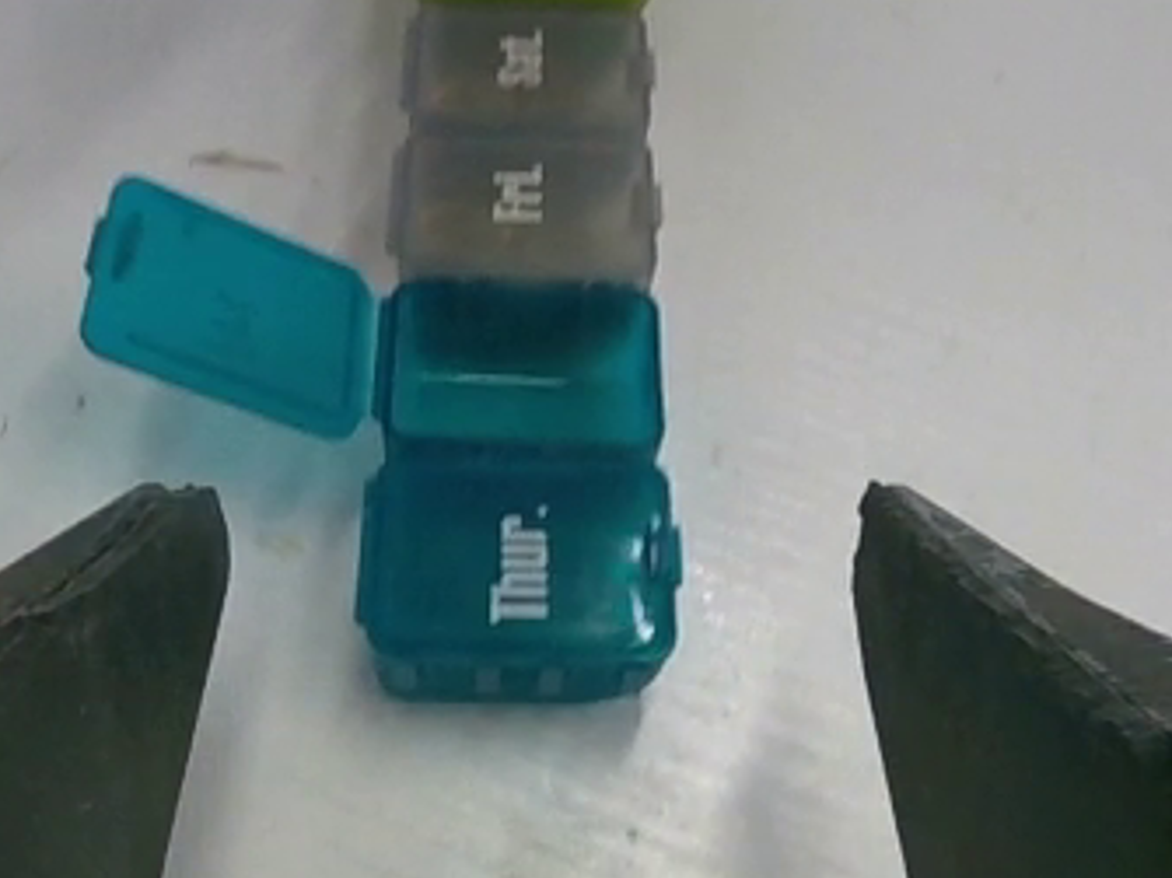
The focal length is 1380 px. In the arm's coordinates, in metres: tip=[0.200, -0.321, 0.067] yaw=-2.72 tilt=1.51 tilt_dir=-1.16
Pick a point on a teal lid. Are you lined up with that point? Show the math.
Teal lid: at (204, 302)
Spot straight below the gripper: (524, 612)
Error right in the image ≈ -0.041 m
Error up in the image ≈ 0.033 m
Image right, in the arm's axes = (cos(yaw), sin(yaw)) = (cos(-2.72), sin(-2.72)) = (-0.912, -0.409)
Image up, in the arm's axes = (-sin(yaw), cos(yaw)) = (0.409, -0.912)
Move = error right · image right + error up · image up = -0.041 · (-0.912, -0.409) + 0.033 · (0.409, -0.912) = (0.051, -0.013) m
Target = tip + move = (0.200, -0.321) + (0.051, -0.013) = (0.251, -0.334) m
Distance to move = √(0.051² + (-0.013)²) = 0.053 m
Lined up (within 0.02 m)? 0.053 ≥ 0.02, so no
